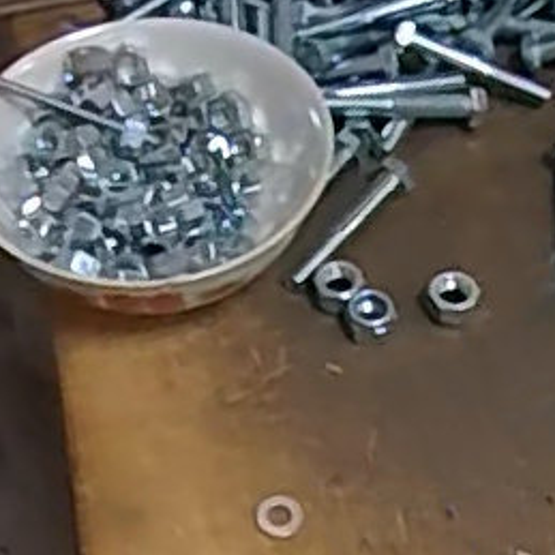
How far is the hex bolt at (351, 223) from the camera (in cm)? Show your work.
Opposite edges: (403, 161), (299, 286)
True size: about 6.3 cm
Apparent size = sqrt((403 - 299)^2 + (286 - 161)^2) = 163 px
Focal length: about 1210 px
Depth = focal length * true size / apparent size = 1210 * 6.3 / 163 = 46.8 cm
